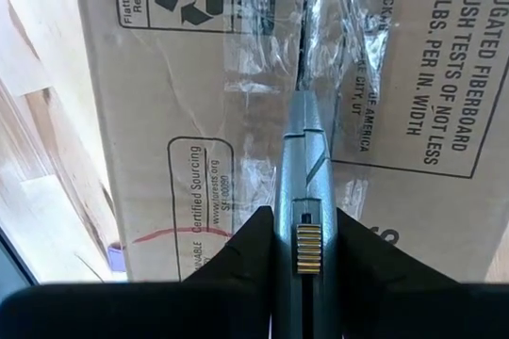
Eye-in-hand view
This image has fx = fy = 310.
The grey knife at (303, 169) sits 3.1 cm from the gripper's fingertips.
